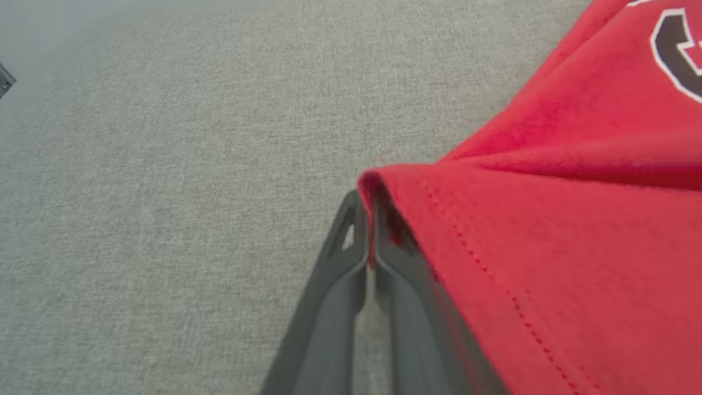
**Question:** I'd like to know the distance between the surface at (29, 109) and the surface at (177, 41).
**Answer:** about 10.6 cm

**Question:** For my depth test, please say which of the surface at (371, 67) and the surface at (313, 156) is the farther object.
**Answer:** the surface at (371, 67)

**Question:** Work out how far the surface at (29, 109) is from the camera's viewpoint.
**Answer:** about 24.3 cm

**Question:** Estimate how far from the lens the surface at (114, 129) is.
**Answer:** about 20.5 cm

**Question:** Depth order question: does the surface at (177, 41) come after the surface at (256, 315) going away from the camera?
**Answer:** yep

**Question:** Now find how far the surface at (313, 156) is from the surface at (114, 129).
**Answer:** about 12.0 cm

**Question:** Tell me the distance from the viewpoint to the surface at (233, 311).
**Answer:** about 13.4 cm

